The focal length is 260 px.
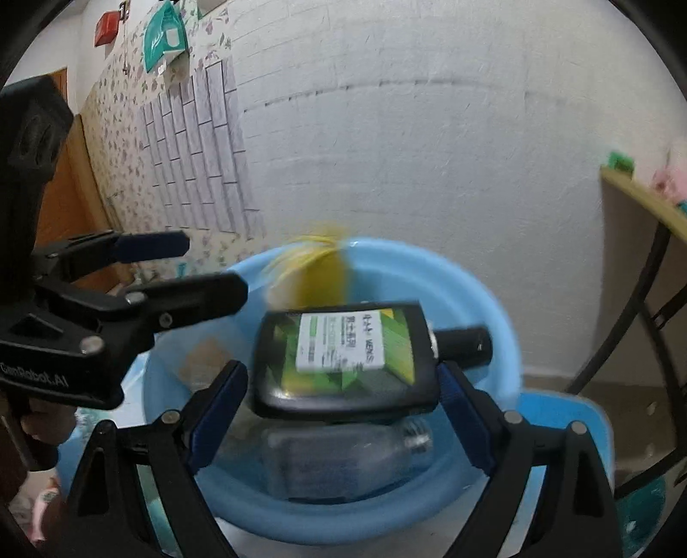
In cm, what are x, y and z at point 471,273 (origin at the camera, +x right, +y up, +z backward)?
(32.3, 4.0, -59.3)

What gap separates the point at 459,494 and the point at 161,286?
143 millimetres

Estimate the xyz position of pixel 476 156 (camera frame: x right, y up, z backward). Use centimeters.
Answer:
(27.6, 27.0, -43.5)

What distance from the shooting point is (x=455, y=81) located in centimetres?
35.6

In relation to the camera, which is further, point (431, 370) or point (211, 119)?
point (211, 119)

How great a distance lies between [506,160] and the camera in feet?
1.339

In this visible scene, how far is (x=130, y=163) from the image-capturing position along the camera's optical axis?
0.887 m

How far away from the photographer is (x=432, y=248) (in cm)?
60.6

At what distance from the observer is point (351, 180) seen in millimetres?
589

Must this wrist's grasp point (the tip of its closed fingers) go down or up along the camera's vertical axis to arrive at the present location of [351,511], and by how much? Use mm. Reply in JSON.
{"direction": "down", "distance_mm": 53}

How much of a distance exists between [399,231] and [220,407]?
1.955 feet

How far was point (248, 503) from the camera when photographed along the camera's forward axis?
0.081 metres

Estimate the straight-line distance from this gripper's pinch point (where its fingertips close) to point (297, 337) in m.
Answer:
0.026

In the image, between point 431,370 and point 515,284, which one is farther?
point 515,284

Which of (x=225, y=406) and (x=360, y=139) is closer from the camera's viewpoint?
(x=225, y=406)

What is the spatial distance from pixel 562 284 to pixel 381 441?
0.656 metres

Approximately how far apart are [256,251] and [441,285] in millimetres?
766

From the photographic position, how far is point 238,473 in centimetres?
11.8

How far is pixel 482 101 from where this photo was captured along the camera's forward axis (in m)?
0.358

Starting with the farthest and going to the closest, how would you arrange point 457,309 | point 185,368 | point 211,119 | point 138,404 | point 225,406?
point 211,119 > point 138,404 > point 457,309 > point 185,368 > point 225,406

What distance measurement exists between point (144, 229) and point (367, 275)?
1488 mm

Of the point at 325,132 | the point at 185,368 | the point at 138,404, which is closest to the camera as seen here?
the point at 185,368

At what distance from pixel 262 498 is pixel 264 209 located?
76.3 cm

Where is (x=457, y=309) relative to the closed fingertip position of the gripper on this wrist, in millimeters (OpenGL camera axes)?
(92, 21, -64)

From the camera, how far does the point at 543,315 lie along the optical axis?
21.81 inches

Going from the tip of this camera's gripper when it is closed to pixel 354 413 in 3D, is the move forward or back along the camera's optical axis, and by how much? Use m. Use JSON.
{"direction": "back", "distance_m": 0.023}

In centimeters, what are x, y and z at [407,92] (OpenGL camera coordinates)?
(13.6, 39.9, -41.1)
